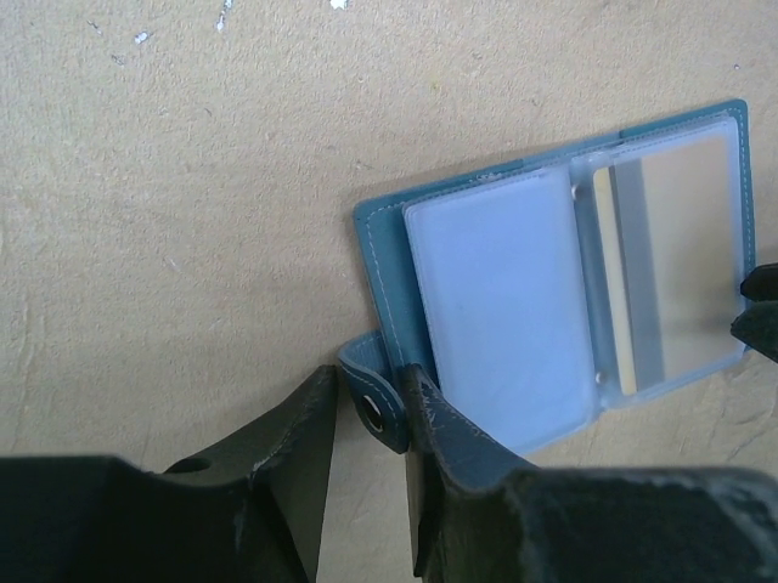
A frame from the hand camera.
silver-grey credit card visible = 1
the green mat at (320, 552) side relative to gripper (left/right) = no green mat in this image
